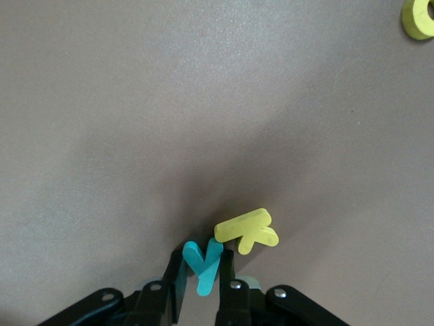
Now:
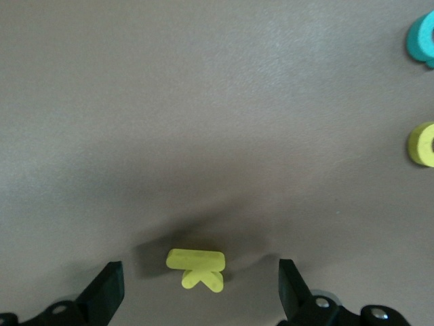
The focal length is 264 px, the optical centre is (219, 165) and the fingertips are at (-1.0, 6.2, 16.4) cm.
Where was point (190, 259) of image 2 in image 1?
[237, 226]
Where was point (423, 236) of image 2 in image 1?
out of view
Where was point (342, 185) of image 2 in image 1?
[353, 94]
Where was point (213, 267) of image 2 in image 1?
[261, 224]
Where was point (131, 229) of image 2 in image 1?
[170, 222]
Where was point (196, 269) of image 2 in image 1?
[246, 233]
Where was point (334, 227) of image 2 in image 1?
[361, 139]
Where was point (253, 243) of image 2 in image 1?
[290, 186]
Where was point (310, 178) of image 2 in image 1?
[319, 100]
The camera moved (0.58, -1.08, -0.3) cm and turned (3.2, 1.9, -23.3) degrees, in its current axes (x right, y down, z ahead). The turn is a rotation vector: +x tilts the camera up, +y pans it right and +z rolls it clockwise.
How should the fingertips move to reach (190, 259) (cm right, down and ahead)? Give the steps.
In image 1: (237, 226)
Lens distortion: small
With the camera's turn undone = (237, 226) rotated by (-3.2, -1.9, 23.3) degrees = (200, 242)
Disparity in y = 242 - 259 = -17 px
Pixels from centre = 242 - 165 = 77 px
Depth = (focal length × move down - pixels from centre × move ahead) / disparity = (264 × (-1.08) - 77 × (-0.3)) / (-17) = (-285.12 - (-23.1)) / (-17) = -262.02 / (-17) = 15.4 cm
Right of the camera = (x - centre x) × depth / focal length = (190 - 219) × 15.4 / 264 = -1.7 cm
Down from the camera = (y - centre y) × depth / focal length = (259 - 165) × 15.4 / 264 = 5.5 cm
From the fingertips = (right, down, depth) - fingertips = (-1.7, 5.5, 15.4) - (-1.0, 6.2, 16.4) = (-0.7, -0.7, -1.0) cm
Would the fingertips close on that exact spot? yes
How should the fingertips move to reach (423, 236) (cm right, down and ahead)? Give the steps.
In image 1: out of view, so can't triangulate
Depth by eye ≈ 15.5 cm
Right of the camera ≈ 12.2 cm
Down from the camera ≈ 4.2 cm
From the fingertips = (right, down, depth) - fingertips = (12.2, 4.2, 15.5) - (-1.0, 6.2, 16.4) = (13.2, -2.0, -0.9) cm
Would the fingertips close on that exact spot? no
